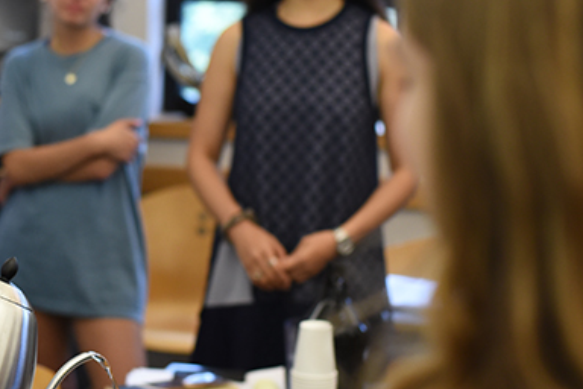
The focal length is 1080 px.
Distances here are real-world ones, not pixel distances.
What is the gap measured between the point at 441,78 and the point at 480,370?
17 centimetres

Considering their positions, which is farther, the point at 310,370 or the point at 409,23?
the point at 310,370

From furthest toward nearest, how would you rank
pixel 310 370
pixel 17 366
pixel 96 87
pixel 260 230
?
pixel 96 87 → pixel 260 230 → pixel 310 370 → pixel 17 366

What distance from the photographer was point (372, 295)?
2.42m

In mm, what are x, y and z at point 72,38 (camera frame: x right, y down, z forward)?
(-590, -420, 2902)

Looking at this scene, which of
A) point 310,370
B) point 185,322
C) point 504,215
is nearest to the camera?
point 504,215

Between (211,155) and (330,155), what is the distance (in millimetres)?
313

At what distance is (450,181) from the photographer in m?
0.63

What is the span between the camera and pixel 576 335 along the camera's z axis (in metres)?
0.58

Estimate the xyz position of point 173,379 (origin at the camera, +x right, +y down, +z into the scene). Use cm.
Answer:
(-21, 34, 195)

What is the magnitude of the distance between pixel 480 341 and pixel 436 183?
93 mm

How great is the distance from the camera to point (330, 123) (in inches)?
97.8

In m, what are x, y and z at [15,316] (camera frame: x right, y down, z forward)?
(-0.33, 0.15, 1.27)

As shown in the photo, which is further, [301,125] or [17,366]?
[301,125]

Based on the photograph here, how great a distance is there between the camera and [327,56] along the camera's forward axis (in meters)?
2.50

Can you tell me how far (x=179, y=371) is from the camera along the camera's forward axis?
2.04m

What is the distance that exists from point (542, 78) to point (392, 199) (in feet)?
6.11

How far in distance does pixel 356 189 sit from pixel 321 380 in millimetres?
739

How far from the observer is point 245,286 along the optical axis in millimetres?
2455

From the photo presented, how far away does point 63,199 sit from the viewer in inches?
111

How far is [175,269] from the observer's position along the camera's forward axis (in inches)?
153

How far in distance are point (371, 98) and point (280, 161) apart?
254mm

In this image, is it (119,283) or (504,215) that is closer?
(504,215)
